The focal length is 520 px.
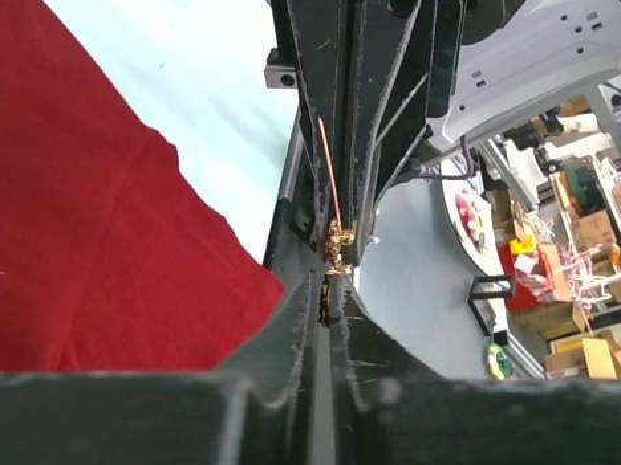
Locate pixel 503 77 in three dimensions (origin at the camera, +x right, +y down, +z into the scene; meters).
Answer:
(0.177, -0.142, 0.464)

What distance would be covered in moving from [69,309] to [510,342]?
77.5 cm

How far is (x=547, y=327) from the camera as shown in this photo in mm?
4017

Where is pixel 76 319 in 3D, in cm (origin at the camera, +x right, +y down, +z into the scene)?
(-14.1, 5.3, 31.7)

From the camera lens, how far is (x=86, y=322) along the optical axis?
322 millimetres

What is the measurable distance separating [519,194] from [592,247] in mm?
3144

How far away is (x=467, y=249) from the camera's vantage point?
910 millimetres

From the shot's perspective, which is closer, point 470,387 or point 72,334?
point 470,387

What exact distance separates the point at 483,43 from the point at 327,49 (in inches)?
14.30

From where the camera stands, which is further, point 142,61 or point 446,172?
point 446,172

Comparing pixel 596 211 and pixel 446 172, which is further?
pixel 596 211

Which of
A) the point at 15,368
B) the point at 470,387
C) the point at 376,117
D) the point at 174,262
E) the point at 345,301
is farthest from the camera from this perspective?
the point at 174,262

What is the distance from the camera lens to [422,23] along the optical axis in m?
0.183

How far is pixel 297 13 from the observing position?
0.163 m

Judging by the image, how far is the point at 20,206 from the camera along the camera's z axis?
1.032 feet

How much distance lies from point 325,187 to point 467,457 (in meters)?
0.137

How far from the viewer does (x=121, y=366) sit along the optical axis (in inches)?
12.93

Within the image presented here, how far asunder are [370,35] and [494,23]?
165mm

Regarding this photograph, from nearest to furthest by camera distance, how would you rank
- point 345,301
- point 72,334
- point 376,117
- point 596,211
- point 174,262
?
point 345,301 < point 376,117 < point 72,334 < point 174,262 < point 596,211

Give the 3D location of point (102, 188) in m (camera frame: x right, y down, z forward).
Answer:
(-0.144, -0.031, 0.365)

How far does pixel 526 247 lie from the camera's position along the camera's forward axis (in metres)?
3.657

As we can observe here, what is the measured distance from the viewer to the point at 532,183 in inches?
60.85

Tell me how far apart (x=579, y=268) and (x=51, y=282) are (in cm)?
451.8
